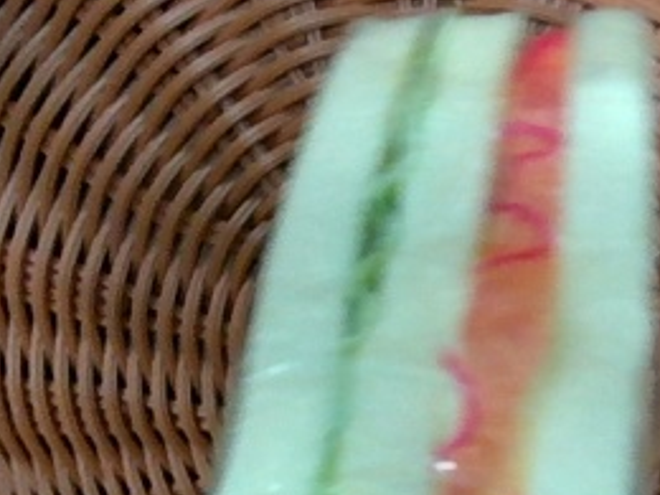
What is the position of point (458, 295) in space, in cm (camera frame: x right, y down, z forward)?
(1.6, 0.6, 12.2)

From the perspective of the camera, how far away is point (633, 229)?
12.5cm

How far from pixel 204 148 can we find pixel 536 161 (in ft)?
0.240

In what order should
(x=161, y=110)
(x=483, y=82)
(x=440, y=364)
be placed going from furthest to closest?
(x=161, y=110) → (x=483, y=82) → (x=440, y=364)

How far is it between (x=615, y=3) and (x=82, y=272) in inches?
4.32

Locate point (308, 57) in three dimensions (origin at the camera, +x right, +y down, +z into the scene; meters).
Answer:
(-0.003, -0.033, 0.176)

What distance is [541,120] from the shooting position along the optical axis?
5.28 inches

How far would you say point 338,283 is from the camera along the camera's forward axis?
127 millimetres

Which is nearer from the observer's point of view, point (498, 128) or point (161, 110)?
point (498, 128)

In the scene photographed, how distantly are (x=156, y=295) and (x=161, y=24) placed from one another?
1.99 inches

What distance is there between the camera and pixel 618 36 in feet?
0.466

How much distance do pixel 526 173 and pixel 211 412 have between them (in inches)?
3.57

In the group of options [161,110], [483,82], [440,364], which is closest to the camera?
[440,364]

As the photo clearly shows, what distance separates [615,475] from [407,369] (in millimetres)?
28

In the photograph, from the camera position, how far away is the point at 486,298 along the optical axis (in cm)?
12.2

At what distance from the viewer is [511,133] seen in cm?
13.3

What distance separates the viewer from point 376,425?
11.5 cm

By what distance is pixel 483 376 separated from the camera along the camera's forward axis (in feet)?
0.384

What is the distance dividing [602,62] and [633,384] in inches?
1.92

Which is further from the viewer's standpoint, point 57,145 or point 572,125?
point 57,145

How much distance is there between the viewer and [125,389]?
7.76 inches

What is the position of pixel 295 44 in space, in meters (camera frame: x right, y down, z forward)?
(-0.006, -0.036, 0.177)
